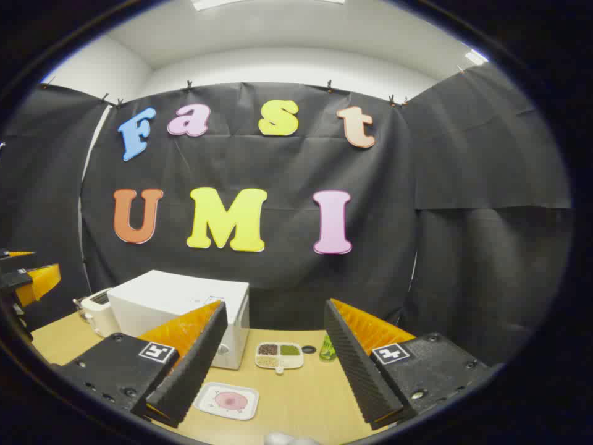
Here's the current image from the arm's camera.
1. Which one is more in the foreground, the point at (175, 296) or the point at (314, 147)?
the point at (175, 296)
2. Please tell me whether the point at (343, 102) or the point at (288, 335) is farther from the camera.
the point at (343, 102)
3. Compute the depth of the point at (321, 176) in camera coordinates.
87.3 cm
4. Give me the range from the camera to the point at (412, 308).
80.6 cm
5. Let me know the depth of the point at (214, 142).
81.4 cm
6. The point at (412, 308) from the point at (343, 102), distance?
128.7 cm
